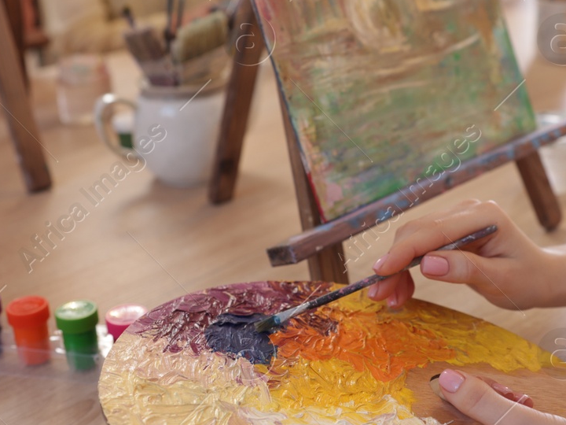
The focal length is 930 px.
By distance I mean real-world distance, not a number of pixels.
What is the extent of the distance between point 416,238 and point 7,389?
42 centimetres

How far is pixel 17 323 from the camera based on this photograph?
3.22 feet

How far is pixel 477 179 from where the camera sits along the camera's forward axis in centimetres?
140

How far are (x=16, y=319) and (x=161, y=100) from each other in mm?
492

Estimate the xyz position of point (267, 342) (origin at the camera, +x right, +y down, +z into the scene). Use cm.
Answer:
(-1, 11, 80)

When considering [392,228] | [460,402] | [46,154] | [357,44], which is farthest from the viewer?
[46,154]

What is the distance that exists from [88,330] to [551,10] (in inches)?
51.0

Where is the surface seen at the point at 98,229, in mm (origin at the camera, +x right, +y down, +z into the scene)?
(-241, 22, 1280)

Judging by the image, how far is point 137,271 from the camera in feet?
3.79

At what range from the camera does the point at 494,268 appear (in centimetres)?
86

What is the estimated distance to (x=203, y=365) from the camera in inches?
29.9

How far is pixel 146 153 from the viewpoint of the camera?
141cm

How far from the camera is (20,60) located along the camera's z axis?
1641mm

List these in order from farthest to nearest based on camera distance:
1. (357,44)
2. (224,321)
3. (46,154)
1. (46,154)
2. (357,44)
3. (224,321)

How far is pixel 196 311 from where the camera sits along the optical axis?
32.4 inches

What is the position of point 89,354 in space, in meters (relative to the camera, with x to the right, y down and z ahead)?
(-0.19, 0.14, 0.97)

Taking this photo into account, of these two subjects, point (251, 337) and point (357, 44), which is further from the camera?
point (357, 44)

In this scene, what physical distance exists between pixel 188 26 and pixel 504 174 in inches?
20.6

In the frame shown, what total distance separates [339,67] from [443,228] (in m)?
0.23

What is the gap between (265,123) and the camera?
1.65 m

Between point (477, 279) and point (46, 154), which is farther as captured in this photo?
point (46, 154)

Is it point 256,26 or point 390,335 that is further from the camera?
point 256,26

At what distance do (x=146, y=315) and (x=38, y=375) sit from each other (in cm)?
20
